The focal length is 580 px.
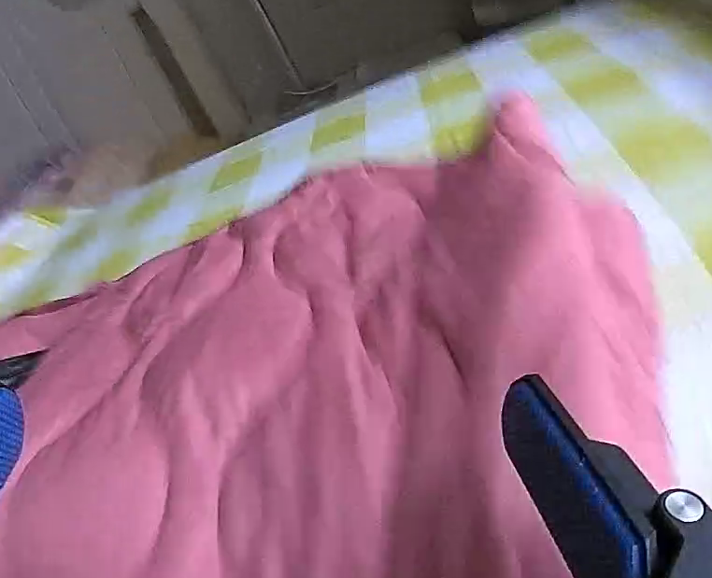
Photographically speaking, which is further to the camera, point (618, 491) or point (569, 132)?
point (569, 132)

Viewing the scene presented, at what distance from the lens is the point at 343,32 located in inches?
48.51

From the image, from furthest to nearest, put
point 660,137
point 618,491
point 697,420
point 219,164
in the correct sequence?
point 219,164 > point 660,137 > point 697,420 > point 618,491

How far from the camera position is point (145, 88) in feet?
4.245

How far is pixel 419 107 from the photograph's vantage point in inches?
19.45

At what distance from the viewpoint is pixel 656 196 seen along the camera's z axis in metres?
0.274

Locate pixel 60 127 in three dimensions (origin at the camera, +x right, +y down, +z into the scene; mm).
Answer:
(-779, -421, 1345)

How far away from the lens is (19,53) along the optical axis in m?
1.223

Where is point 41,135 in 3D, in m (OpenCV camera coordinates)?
(-0.847, -0.406, 1.359)

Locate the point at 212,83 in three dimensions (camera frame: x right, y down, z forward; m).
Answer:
(-0.335, -0.488, 1.282)

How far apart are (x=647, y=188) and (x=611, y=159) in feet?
0.133

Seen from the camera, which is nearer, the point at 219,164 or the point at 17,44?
the point at 219,164

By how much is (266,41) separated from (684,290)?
122.0 centimetres

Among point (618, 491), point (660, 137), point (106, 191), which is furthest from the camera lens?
point (106, 191)

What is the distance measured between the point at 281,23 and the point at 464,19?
0.426 m

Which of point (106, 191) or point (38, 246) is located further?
point (106, 191)

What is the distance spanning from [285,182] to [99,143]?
106.8 centimetres

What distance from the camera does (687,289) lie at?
8.73 inches

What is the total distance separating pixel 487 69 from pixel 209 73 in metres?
0.951

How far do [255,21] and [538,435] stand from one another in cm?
130.9

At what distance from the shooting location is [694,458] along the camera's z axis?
0.546 feet

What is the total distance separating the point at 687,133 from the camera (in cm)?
30.1

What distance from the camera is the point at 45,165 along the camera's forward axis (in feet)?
3.890
